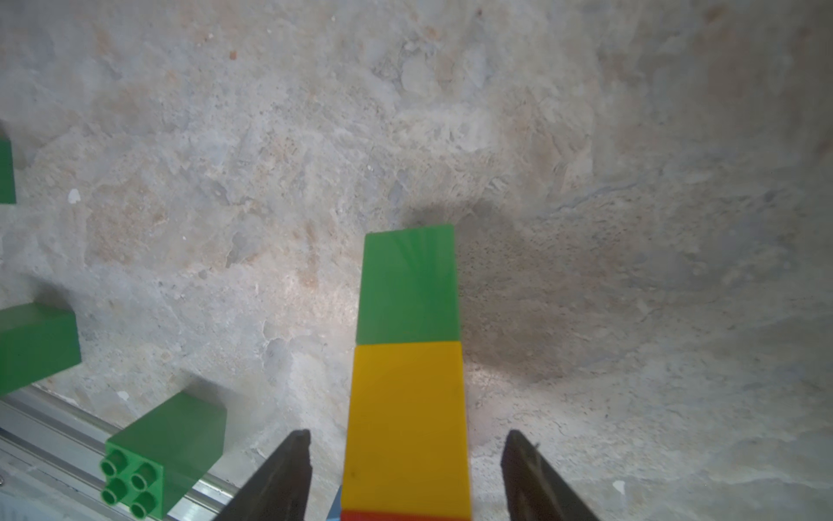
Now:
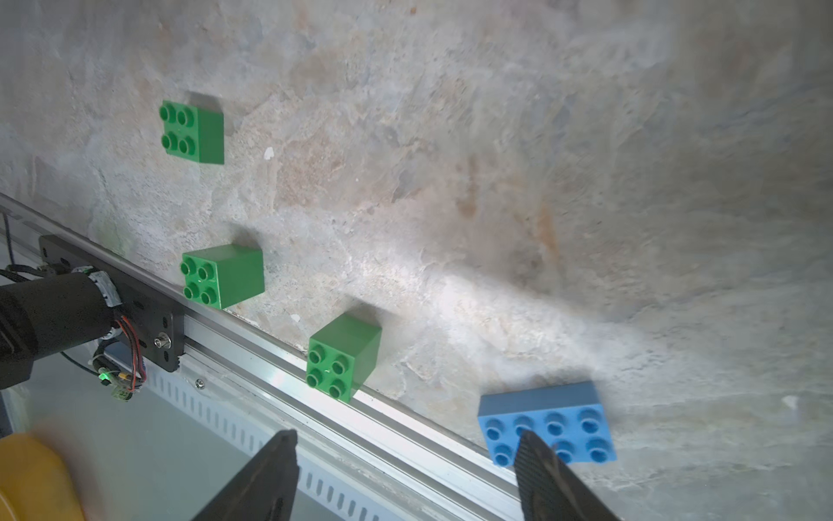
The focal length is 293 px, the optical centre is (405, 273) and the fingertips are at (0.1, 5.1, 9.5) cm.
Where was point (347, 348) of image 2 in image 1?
[155, 453]
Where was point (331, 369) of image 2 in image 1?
[131, 483]
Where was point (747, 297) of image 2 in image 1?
[576, 386]
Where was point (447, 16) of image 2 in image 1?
[270, 67]
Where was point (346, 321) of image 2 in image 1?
[175, 405]
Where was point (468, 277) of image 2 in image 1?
[316, 356]
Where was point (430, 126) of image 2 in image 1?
[262, 186]
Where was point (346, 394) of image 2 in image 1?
[157, 510]
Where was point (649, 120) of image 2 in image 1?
[477, 205]
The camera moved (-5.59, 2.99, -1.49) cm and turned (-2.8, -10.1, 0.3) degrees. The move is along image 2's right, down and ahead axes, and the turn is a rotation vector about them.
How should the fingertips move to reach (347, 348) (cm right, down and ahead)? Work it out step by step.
Match in image 1: (155, 453)
Lens distortion: small
Corrected for the turn = (155, 453) rotated by (2.8, 10.1, -0.3) degrees = (239, 415)
Parallax in x = 239 − 347 = -108 px
Pixels from centre = 239 − 405 = -166 px
Depth = (focal length × move right − pixels from centre × move ahead) / parallax = (293 × (-5.59) − (-166) × (-1.49)) / (-108) = (-1637.87 − 247.34) / (-108) = -1885.21 / (-108) = 17.5 cm
Right of the camera ≈ -3.4 cm
Down from the camera ≈ 4.2 cm
Offset = (right, down, depth) − fingertips = (-3.4, 4.2, 17.5) − (0.1, 5.1, 9.5) = (-3.5, -0.9, 8.0) cm
Would closing now pinch that exact spot? no
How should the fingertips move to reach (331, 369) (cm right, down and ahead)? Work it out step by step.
Match in image 1: (131, 483)
Lens distortion: small
Corrected for the turn = (131, 483) rotated by (2.8, 10.1, -0.3) degrees = (222, 439)
Parallax in x = 222 − 331 = -109 px
Pixels from centre = 222 − 405 = -183 px
Depth = (focal length × move right − pixels from centre × move ahead) / parallax = (293 × (-5.59) − (-183) × (-1.49)) / (-109) = (-1637.87 − 272.67) / (-109) = -1910.54 / (-109) = 17.5 cm
Right of the camera ≈ -4.4 cm
Down from the camera ≈ 5.3 cm
Offset = (right, down, depth) − fingertips = (-4.4, 5.3, 17.5) − (0.1, 5.1, 9.5) = (-4.5, 0.2, 8.0) cm
Would closing now pinch that exact spot? no
